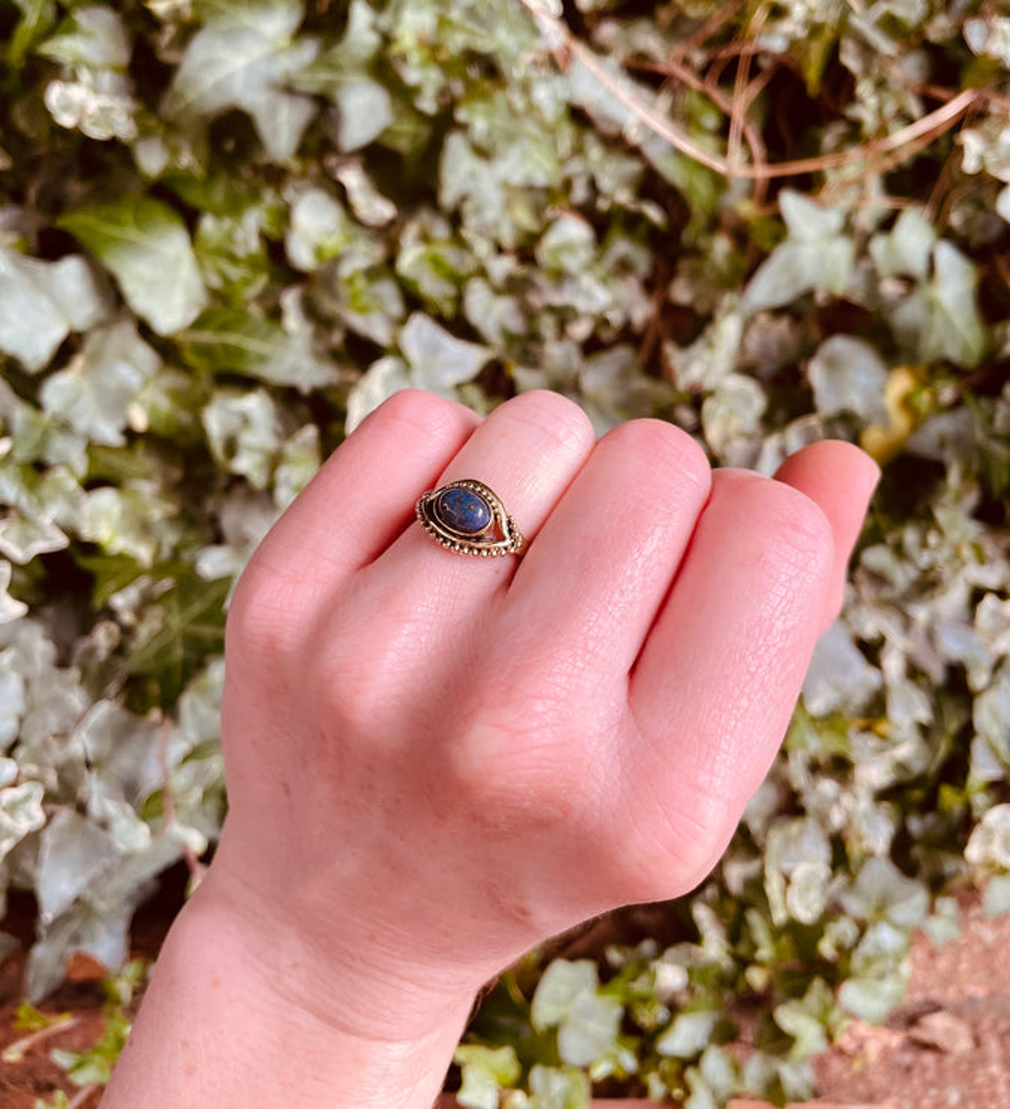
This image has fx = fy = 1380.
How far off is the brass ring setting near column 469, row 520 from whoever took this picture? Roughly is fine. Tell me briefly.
About 205 millimeters.
